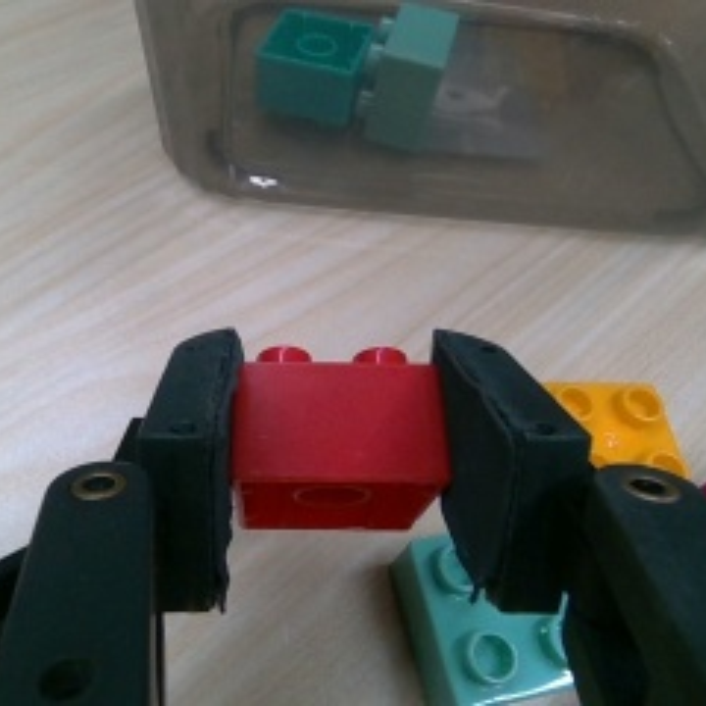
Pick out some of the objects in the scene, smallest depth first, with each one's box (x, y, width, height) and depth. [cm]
teal toy brick: [391, 535, 183, 171], 11.5 cm
yellow toy brick: [544, 382, 144, 95], 14.5 cm

